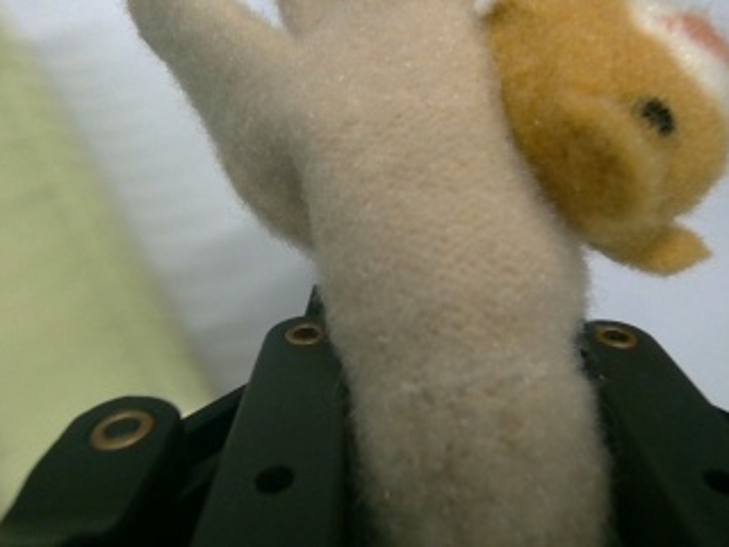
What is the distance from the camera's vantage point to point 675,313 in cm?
23.1

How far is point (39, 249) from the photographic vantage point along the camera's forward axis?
0.754 ft

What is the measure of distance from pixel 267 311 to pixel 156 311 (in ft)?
0.16

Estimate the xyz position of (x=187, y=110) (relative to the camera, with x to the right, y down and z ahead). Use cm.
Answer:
(-9.1, -8.5, 26.4)

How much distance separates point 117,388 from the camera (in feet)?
0.69

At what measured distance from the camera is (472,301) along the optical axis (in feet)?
0.21

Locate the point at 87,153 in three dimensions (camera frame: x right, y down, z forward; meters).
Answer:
(-0.136, -0.059, 0.253)

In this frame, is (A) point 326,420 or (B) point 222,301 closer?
(A) point 326,420

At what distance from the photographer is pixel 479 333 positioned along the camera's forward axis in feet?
0.21

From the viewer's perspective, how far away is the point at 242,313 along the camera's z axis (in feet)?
0.74

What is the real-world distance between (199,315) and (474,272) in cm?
18.4

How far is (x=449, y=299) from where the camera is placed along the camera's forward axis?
0.210ft

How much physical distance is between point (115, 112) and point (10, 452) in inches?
6.45

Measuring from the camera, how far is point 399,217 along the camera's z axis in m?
0.07

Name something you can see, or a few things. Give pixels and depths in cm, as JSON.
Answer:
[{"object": "plush toy", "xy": [454, 283], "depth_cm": 6.4}]

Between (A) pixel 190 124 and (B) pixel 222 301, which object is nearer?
(B) pixel 222 301

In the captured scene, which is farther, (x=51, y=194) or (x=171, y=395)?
(x=51, y=194)

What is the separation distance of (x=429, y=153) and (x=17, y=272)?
22.5 centimetres
